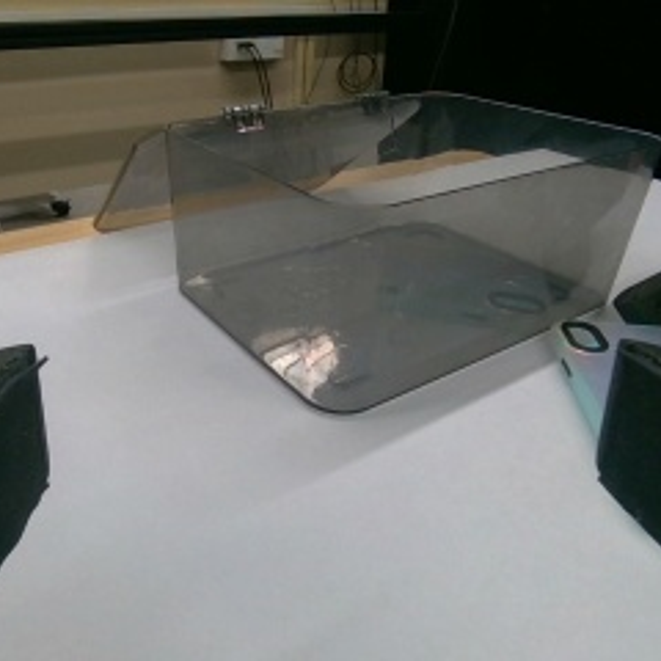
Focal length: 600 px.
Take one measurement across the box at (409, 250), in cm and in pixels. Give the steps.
Actual size ≈ 25.0 cm
Edges: (181, 269), (629, 232)
Apparent size = √((629 − 181)² + (269 − 232)²) = 450 px
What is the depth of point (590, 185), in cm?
28.6
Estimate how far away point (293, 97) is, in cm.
163.9
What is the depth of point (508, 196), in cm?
25.2
